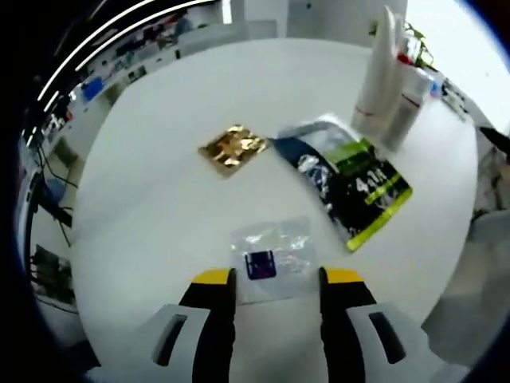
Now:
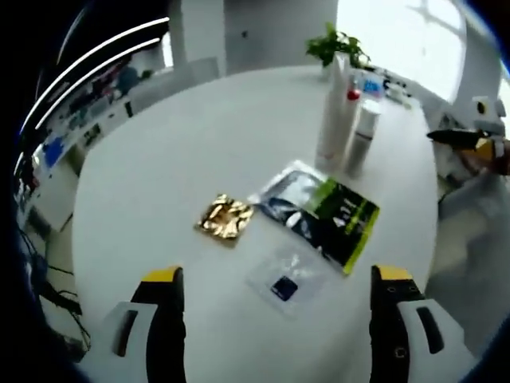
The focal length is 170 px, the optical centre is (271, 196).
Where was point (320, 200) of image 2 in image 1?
[346, 155]
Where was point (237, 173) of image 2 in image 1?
[264, 110]
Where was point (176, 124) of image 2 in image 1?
[219, 66]
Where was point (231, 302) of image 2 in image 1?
[203, 235]
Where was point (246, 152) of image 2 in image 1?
[280, 95]
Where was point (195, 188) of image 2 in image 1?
[215, 117]
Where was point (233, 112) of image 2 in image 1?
[279, 63]
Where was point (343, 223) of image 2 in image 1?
[366, 190]
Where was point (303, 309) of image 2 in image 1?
[280, 275]
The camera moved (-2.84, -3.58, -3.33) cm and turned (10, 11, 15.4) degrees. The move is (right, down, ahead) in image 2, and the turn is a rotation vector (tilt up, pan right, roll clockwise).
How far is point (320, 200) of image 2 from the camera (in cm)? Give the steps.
Match in image 1: (346, 155)
Lens distortion: too large to triangulate
Depth by eye ≈ 22.8 cm
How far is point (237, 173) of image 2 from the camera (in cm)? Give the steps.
Match in image 1: (264, 110)
Lens distortion: too large to triangulate
Depth by eye ≈ 27.0 cm
